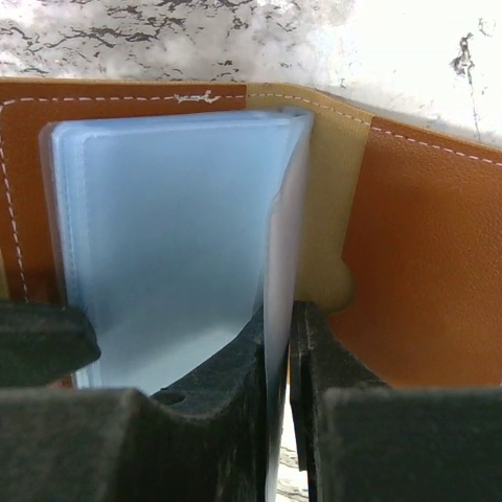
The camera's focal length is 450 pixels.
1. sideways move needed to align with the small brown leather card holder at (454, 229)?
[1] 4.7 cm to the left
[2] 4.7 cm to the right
2
